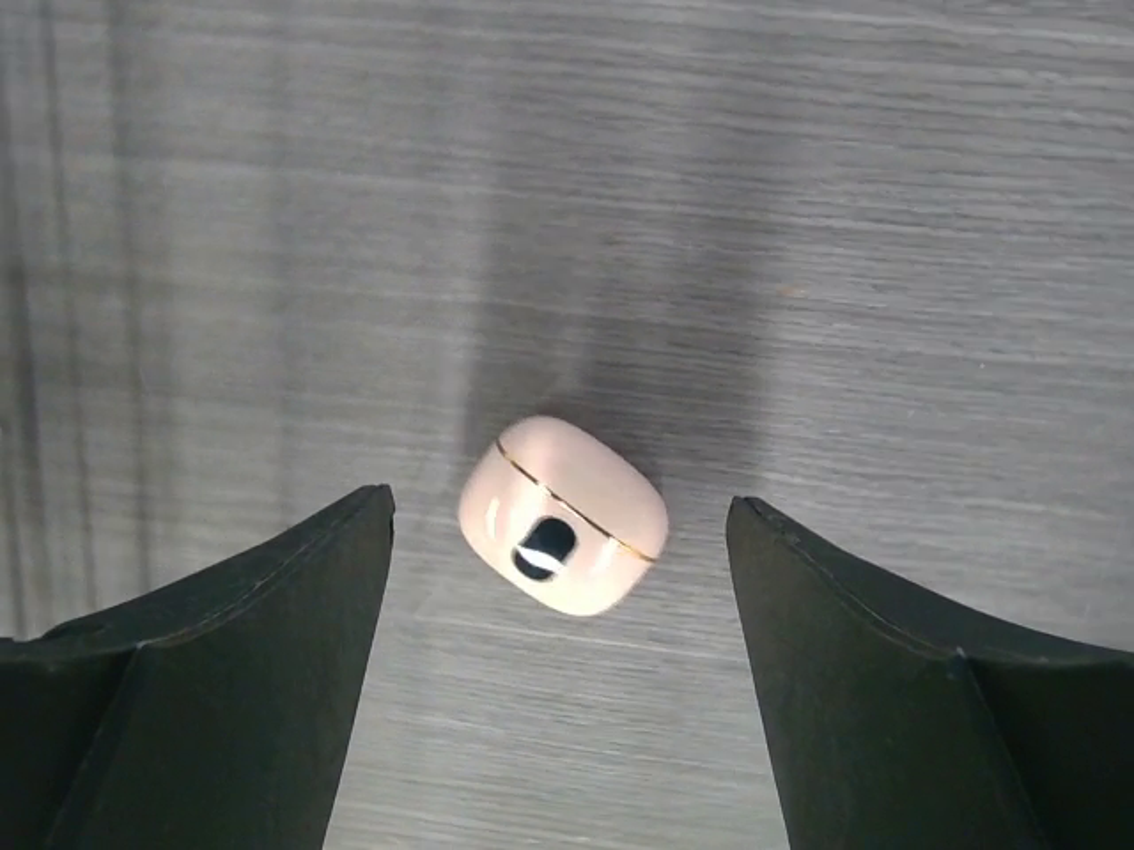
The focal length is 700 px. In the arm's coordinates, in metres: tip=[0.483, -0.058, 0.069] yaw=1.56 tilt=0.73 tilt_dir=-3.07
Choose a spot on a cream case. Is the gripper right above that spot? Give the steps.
Cream case: pixel (560, 514)
Spot straight below the gripper: (566, 478)
Offset right in the image ≈ -0.001 m
Offset up in the image ≈ -0.009 m
Image right, in the arm's axes = (cos(yaw), sin(yaw)) = (cos(1.56), sin(1.56)) = (0.011, 1.000)
Image up, in the arm's axes = (-sin(yaw), cos(yaw)) = (-1.000, 0.011)
Move = offset right × image right + offset up × image up = -0.001 × (0.011, 1.000) + (-0.009) × (-1.000, 0.011) = (0.009, -0.001) m
Target = tip + move = (0.483, -0.058) + (0.009, -0.001) = (0.492, -0.059) m
Length of the move = √(0.009² + (-0.001)²) = 0.009 m
Lined up (within 0.02 m)? 0.009 < 0.02, so yes
